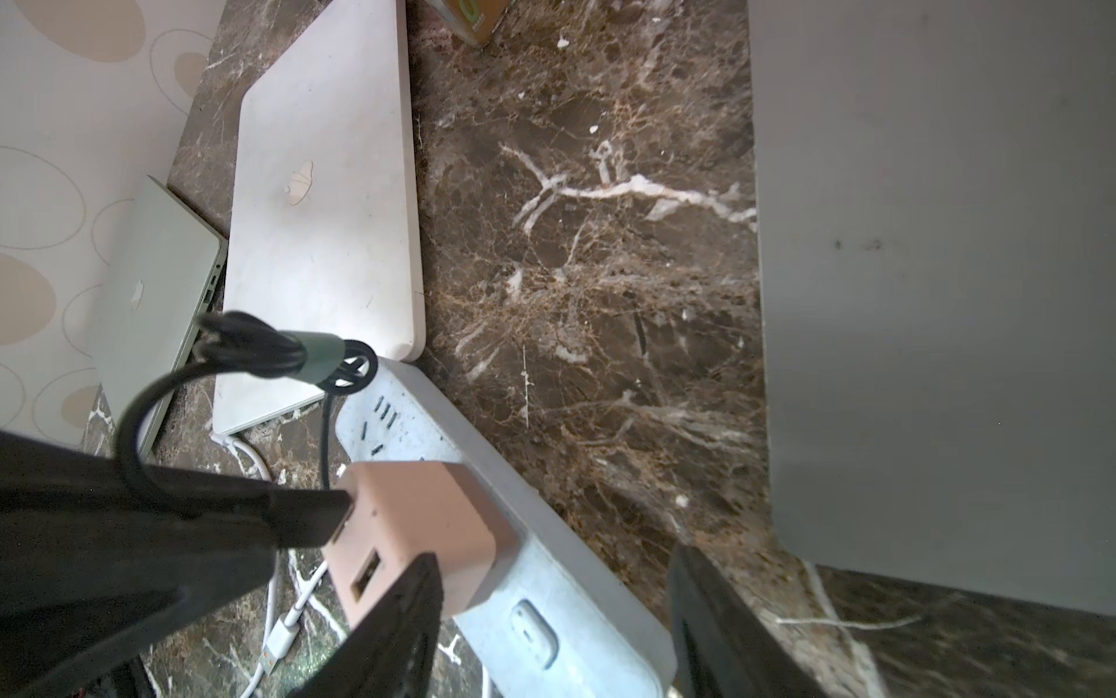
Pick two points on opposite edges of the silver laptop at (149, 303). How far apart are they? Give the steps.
Real span ≈ 21.1 cm
Edge pixels: (108, 402), (189, 209)
Span in pixels = √((189 − 108)² + (402 − 209)²) = 209 px
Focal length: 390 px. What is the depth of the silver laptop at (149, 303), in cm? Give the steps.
Distance from the camera = focal length × real span ÷ span in pixels = 390 × 21.1 ÷ 209 = 39.4 cm
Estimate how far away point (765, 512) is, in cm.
12.6
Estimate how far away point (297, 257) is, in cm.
26.9
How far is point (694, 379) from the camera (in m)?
0.143
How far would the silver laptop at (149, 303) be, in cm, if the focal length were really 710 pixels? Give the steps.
Distance from the camera = focal length × real span ÷ span in pixels = 710 × 21.1 ÷ 209 = 71.7 cm
